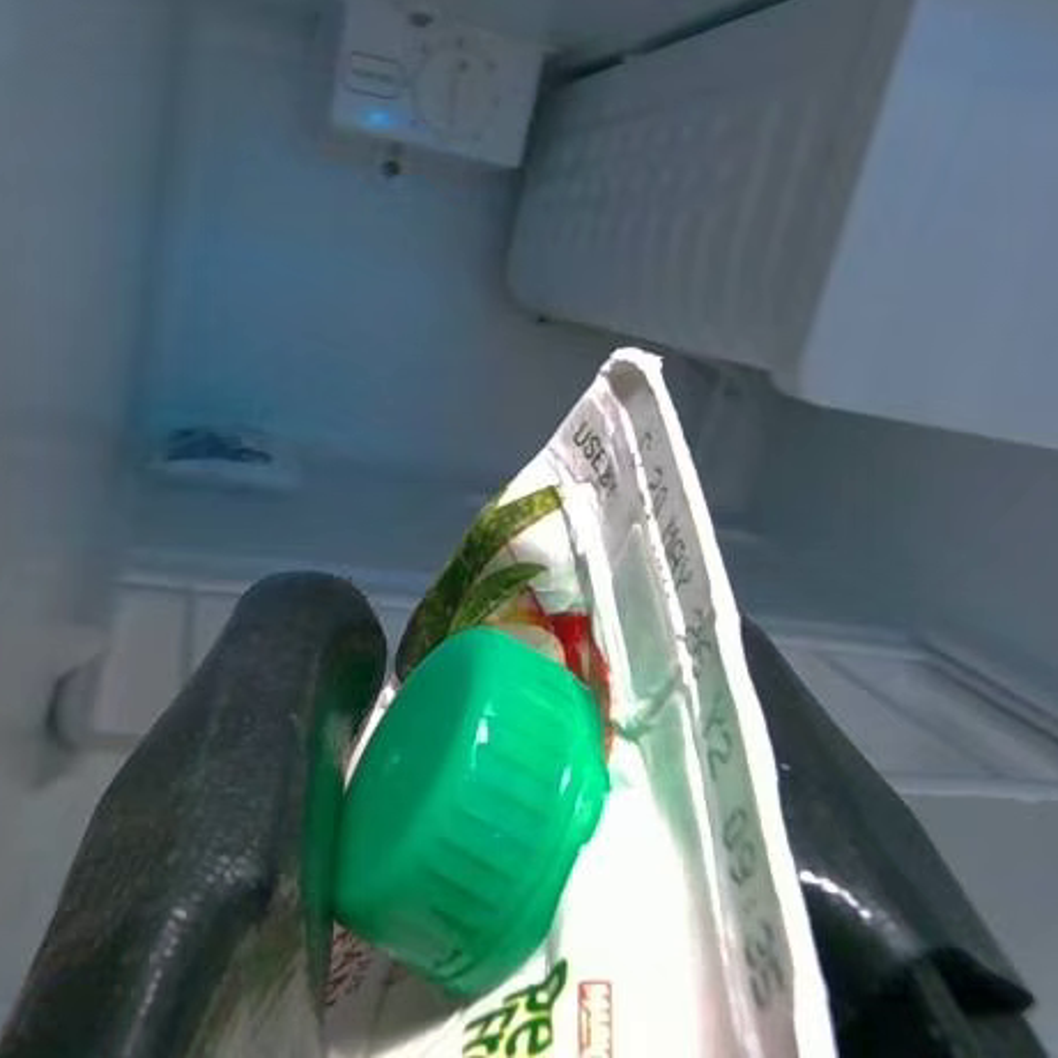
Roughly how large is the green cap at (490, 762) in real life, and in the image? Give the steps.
Actual size ≈ 2.6 cm
Edge pixels: (403, 959), (539, 655)
Size in pixels = √((539 - 403)² + (959 - 655)²) = 333 px
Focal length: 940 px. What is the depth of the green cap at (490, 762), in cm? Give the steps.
Depth = focal length · actual size / size in pixels = 940 · 2.6 / 333 = 7.3 cm
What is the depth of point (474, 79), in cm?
36.6
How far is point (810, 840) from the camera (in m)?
0.062
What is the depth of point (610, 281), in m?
0.328
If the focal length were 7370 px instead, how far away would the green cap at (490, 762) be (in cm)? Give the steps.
Depth = focal length · actual size / size in pixels = 7370 · 2.6 / 333 = 57.5 cm
